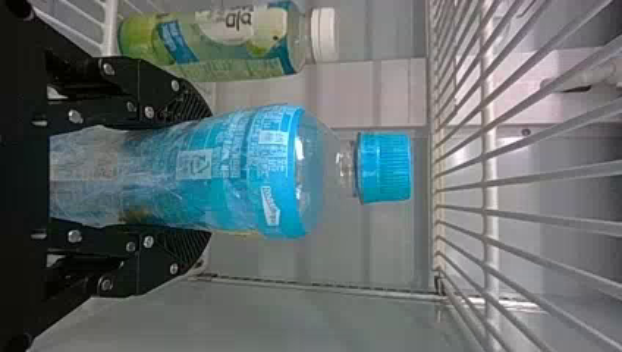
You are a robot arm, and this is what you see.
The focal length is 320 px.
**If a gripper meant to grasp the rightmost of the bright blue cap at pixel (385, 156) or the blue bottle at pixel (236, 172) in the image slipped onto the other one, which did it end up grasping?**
The blue bottle

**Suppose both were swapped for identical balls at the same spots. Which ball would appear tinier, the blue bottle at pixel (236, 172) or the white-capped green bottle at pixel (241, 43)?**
The white-capped green bottle

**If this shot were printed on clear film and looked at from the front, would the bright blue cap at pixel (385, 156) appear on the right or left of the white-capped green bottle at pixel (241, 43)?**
Right

